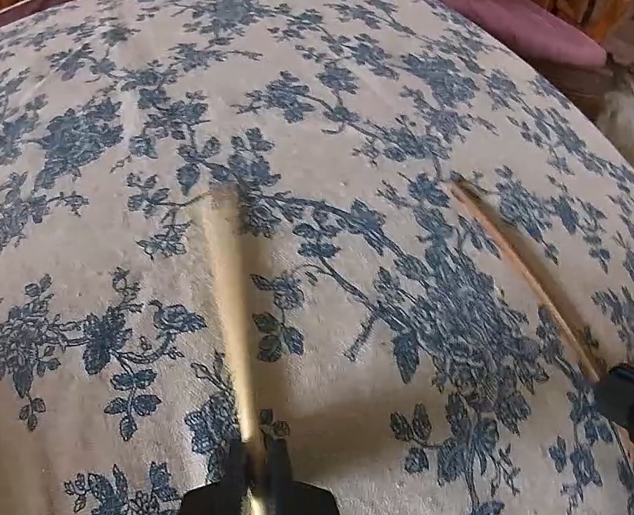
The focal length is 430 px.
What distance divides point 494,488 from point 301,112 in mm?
195

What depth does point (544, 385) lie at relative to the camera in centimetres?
14.6

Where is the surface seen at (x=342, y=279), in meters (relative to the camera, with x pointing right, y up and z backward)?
(0.009, -0.008, -0.161)

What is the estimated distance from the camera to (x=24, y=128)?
0.206 m

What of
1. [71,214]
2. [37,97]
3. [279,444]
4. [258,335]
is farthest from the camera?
[37,97]

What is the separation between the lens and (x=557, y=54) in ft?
2.311

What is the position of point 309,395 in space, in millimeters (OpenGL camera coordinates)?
(-2, -44, -133)

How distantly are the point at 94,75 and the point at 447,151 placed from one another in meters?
0.222

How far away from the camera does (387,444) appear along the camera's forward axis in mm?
126

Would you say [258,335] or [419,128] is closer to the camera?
[258,335]

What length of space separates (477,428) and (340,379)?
0.170 ft

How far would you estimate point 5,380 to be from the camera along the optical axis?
0.121 meters

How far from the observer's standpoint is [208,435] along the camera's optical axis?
4.75 inches

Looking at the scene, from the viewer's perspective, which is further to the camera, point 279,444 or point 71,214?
point 71,214

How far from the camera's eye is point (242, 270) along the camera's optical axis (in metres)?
0.158

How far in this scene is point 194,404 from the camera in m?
0.126

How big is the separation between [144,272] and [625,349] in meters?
0.216
